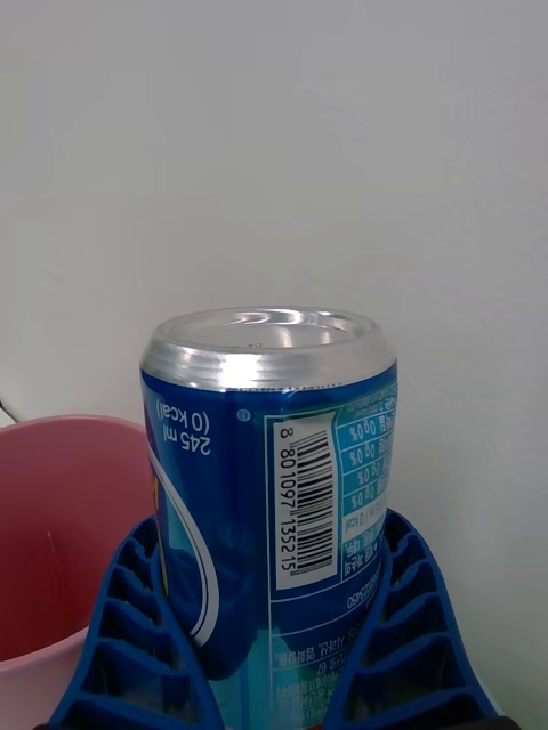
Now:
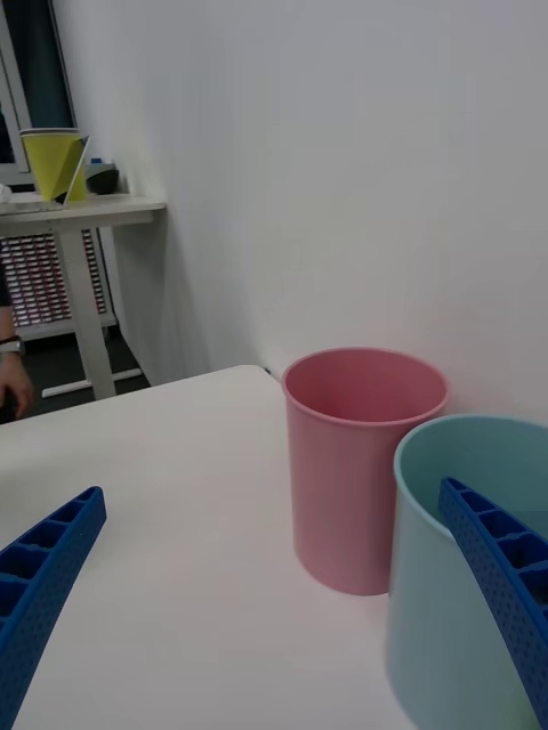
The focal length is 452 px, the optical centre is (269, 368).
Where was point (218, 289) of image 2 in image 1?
out of view
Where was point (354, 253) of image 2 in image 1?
[58, 246]
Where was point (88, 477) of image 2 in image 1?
out of view
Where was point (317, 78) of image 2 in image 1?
out of view
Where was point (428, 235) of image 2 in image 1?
[146, 225]
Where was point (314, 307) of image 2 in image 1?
[28, 320]
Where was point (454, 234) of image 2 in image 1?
[181, 226]
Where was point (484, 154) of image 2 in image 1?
[205, 87]
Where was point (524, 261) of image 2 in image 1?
[284, 279]
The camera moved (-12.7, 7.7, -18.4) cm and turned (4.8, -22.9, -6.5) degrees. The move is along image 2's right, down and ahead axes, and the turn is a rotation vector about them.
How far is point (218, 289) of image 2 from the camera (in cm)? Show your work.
Match in image 1: out of view, so can't triangulate
Depth: about 117.9 cm
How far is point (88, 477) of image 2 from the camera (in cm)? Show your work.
Match in image 1: out of view, so can't triangulate
Depth: about 67.8 cm
